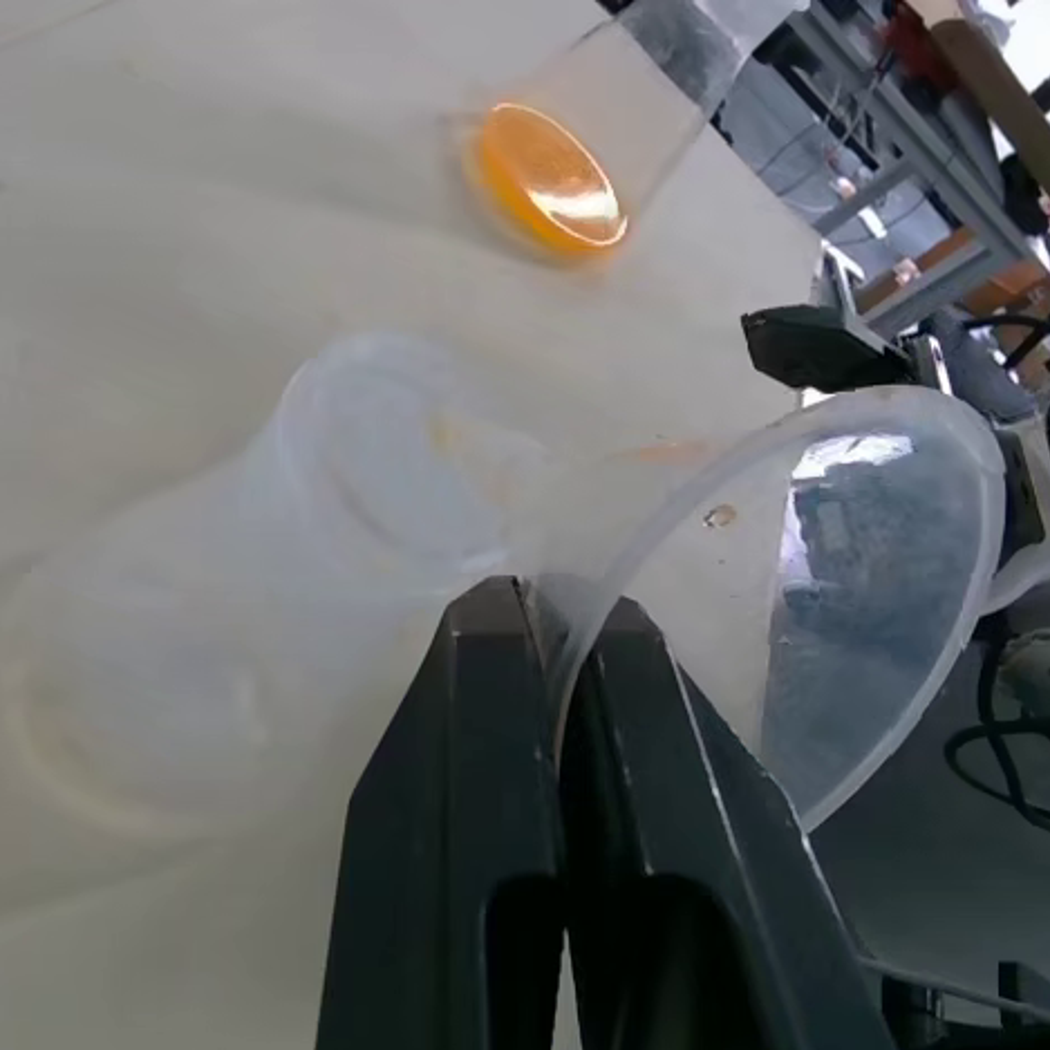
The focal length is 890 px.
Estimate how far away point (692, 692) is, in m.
0.072
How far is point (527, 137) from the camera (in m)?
0.467
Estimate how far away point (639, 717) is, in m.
0.068
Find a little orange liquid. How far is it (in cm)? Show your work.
Position in the image: (538, 169)
Edge pixels: (485, 119), (610, 244)
Span in the image = √((610 − 485)² + (244 − 119)²) = 177 px
Physical span ≈ 9.0 cm
Depth = focal length × physical span / span in the image = 890 × 9.0 / 177 = 45.3 cm
